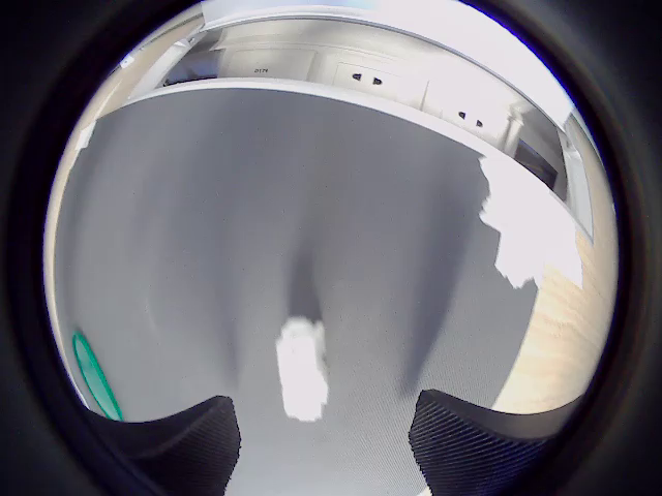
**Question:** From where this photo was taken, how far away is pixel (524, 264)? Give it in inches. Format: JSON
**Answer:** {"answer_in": 3.5}

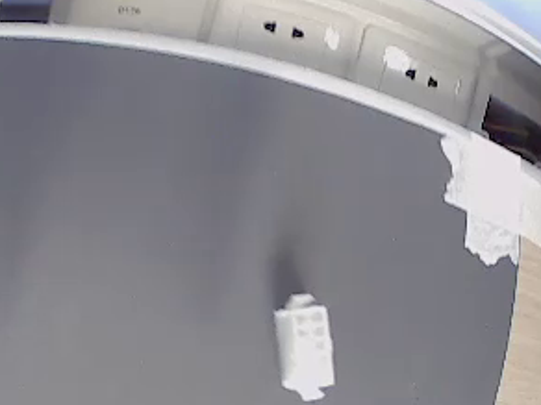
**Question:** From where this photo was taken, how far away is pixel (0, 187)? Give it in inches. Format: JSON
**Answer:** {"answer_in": 6.2}

